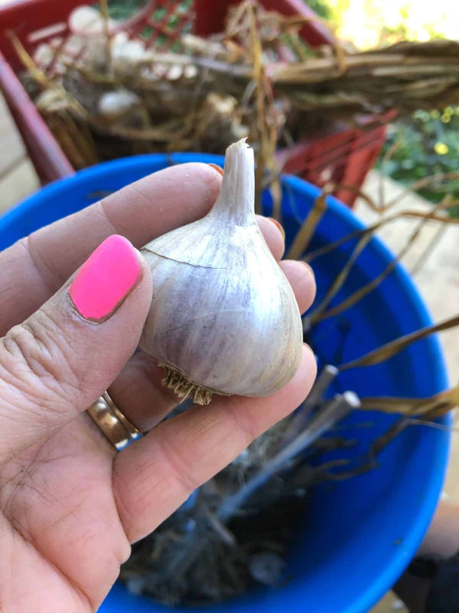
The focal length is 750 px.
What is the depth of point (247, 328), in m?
0.140
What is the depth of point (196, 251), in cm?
14.4
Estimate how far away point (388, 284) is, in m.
0.206
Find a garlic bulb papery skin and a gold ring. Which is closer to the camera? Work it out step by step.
Garlic bulb papery skin: pixel (222, 299), depth ≈ 14.0 cm
Gold ring: pixel (113, 422), depth ≈ 17.8 cm
Depths: 14.0 < 17.8
Closer to the camera: garlic bulb papery skin
